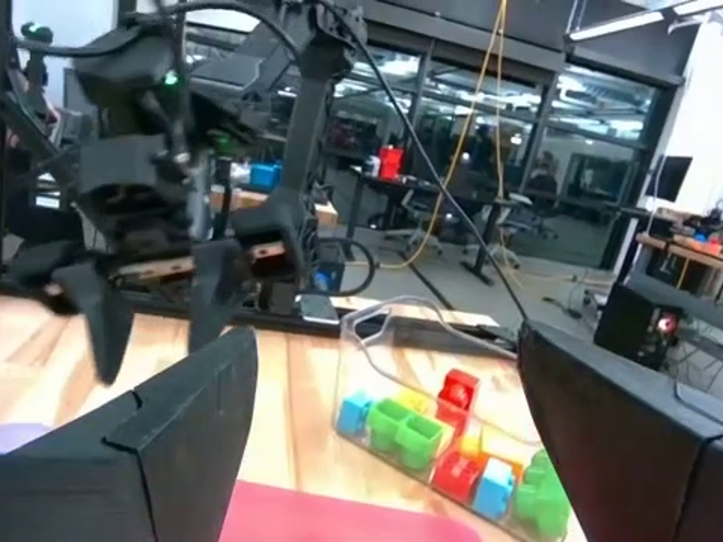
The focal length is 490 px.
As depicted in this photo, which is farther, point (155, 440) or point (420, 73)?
point (420, 73)

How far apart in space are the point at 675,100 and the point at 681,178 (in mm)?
1809

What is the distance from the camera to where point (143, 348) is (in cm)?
53.9

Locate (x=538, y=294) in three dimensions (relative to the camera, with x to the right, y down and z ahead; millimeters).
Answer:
(1549, 204, 4333)

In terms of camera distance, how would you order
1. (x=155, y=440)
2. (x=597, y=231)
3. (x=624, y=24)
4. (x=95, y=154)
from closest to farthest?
(x=155, y=440)
(x=95, y=154)
(x=624, y=24)
(x=597, y=231)

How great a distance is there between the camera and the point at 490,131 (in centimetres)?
484.0

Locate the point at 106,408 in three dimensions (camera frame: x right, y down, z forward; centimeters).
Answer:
(-3.6, 1.9, 6.8)

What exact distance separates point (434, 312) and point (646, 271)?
3.319m

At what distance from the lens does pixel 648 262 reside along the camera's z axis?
357.2 cm

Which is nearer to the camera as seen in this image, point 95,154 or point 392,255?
point 95,154

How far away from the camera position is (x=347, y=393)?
476 mm

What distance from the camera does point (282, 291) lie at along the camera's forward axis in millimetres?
665

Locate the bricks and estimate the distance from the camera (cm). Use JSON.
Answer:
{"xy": [454, 476], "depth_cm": 40.9}

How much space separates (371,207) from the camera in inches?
188.41

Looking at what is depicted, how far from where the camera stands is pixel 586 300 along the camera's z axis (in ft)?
13.768

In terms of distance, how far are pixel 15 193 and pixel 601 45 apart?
212.53 inches

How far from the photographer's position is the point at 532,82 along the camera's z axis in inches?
187.83
